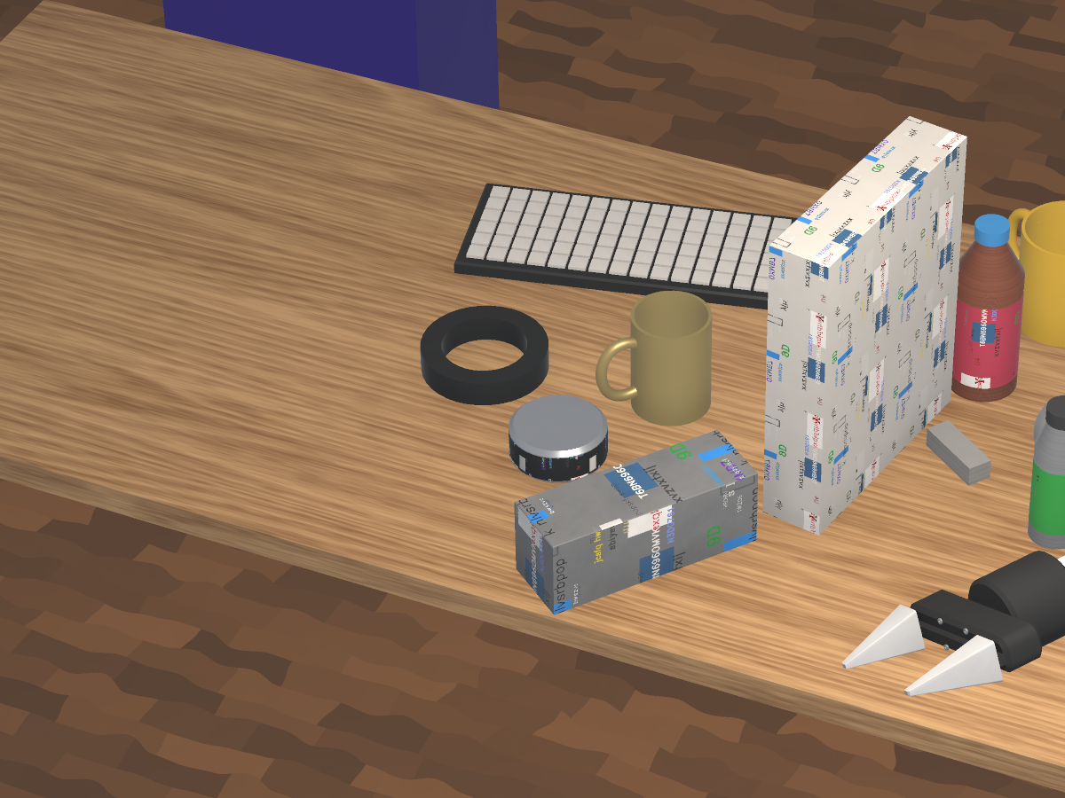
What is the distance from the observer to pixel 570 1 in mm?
5180

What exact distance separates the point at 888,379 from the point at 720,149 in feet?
5.68

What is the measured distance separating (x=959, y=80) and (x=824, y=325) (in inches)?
79.54

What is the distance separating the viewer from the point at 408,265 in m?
3.50

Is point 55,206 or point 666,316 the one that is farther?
point 55,206

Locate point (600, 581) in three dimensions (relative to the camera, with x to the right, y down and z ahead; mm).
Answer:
(56, 149, 3118)

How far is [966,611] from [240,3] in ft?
6.33

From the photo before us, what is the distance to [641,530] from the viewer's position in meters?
3.11

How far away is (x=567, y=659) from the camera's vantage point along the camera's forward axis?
414.0cm

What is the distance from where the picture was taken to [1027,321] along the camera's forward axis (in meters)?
3.39

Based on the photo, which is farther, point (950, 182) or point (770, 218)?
point (770, 218)

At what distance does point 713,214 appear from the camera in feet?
11.55

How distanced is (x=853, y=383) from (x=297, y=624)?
120.9cm

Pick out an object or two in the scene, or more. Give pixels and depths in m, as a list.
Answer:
- box (862,323): 3.106 m

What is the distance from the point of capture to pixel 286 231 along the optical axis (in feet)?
11.62

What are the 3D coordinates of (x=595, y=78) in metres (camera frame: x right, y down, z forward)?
(0.084, -0.423, 5.031)

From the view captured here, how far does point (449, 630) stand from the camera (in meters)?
4.18
